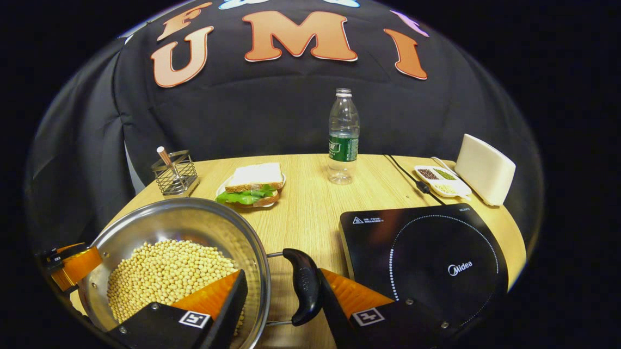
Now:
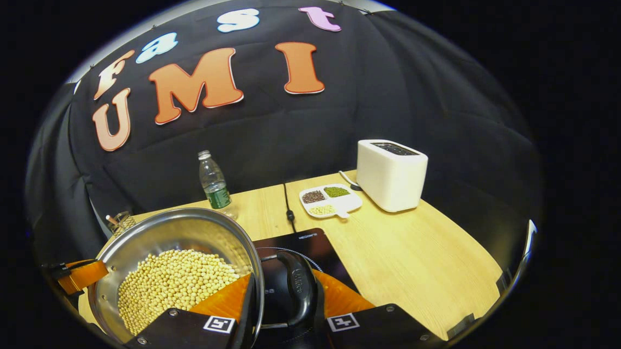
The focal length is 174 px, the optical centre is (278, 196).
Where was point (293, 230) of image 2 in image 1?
[425, 203]
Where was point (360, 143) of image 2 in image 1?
[467, 136]
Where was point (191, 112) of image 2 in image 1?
[295, 56]
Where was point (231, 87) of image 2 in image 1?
[344, 47]
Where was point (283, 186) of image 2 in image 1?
[386, 157]
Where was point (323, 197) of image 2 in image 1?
[437, 177]
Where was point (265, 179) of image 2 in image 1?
[363, 148]
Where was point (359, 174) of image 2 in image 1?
[461, 164]
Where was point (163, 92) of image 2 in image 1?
[261, 32]
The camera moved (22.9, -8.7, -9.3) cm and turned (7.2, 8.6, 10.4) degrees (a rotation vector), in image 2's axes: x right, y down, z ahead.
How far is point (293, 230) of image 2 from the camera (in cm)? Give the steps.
Match in image 1: (425, 203)
Lens distortion: too large to triangulate
Depth ≈ 39.6 cm
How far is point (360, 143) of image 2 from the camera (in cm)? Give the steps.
Match in image 1: (467, 136)
Lens distortion: too large to triangulate
Depth ≈ 41.9 cm
